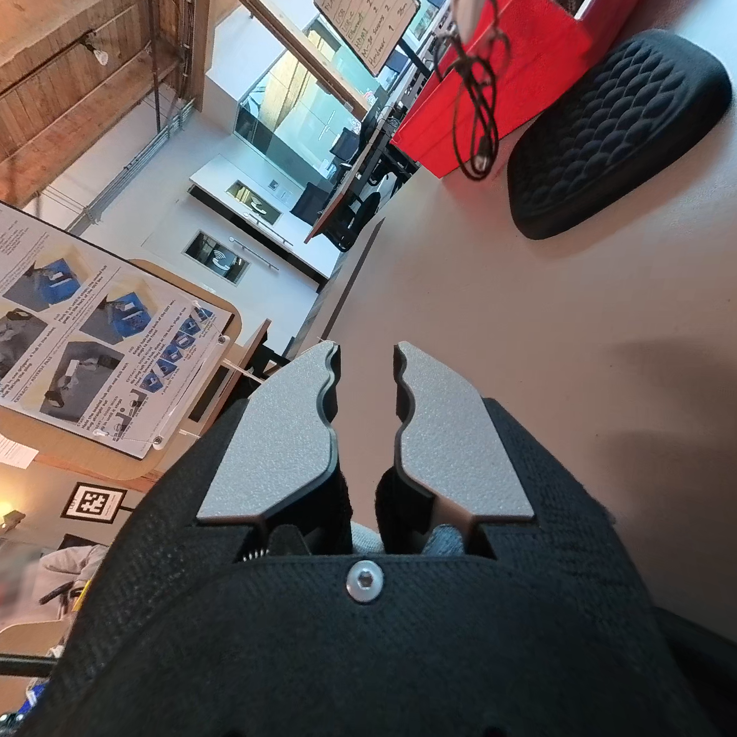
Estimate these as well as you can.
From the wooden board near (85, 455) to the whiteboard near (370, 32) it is 1.598 m.
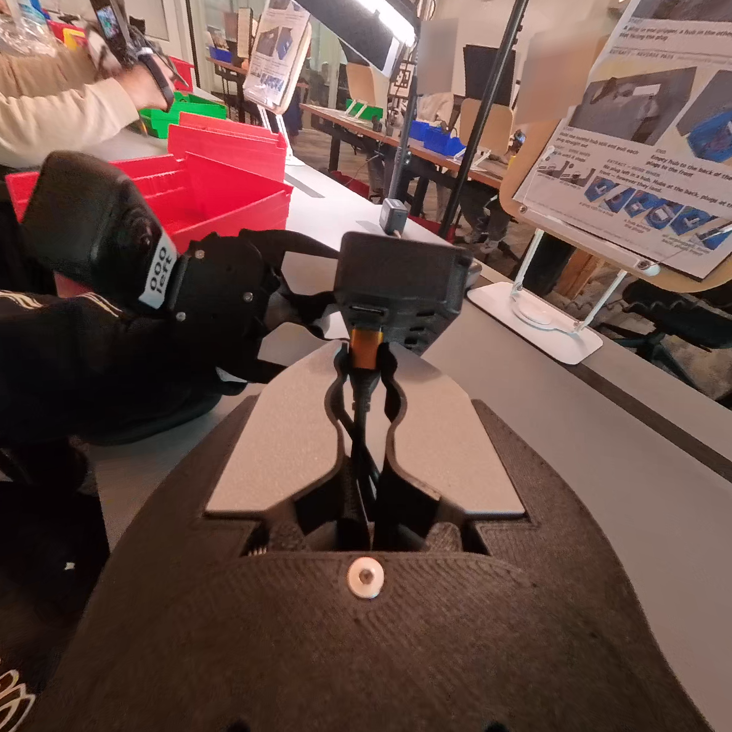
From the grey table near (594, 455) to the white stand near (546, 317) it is 0.300 m.
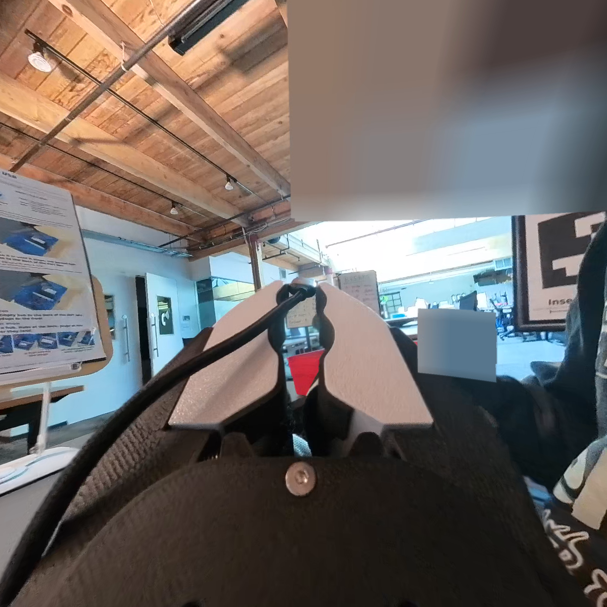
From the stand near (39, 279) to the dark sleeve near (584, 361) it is 0.830 m.
